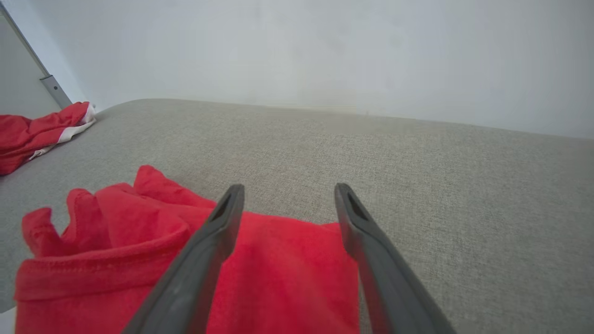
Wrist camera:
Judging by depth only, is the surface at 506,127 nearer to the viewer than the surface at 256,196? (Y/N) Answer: N
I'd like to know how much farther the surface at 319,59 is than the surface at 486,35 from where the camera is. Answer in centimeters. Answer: 12 centimeters
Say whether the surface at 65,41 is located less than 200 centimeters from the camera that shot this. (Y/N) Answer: Y
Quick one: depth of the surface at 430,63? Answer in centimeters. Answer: 38 centimeters
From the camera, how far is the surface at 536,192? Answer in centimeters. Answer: 18 centimeters
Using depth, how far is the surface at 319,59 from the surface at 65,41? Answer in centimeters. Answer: 89 centimeters
